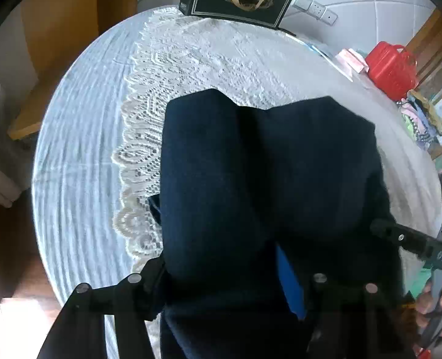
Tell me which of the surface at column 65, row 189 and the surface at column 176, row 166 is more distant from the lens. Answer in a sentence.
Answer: Measured from the camera, the farther of the surface at column 65, row 189 and the surface at column 176, row 166 is the surface at column 65, row 189.
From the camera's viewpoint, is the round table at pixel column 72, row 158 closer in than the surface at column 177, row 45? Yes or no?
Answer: yes
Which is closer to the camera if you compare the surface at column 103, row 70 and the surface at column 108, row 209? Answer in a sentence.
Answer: Looking at the surface at column 103, row 70 and the surface at column 108, row 209, what sits nearer the lens is the surface at column 108, row 209.
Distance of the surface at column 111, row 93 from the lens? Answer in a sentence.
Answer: The z-distance from the camera to the surface at column 111, row 93 is 190 mm.
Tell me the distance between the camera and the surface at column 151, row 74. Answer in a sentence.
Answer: Looking through the camera, the surface at column 151, row 74 is about 215 mm away.
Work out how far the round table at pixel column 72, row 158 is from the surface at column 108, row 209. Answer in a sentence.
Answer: A straight line from the round table at pixel column 72, row 158 to the surface at column 108, row 209 would be 74 mm long.
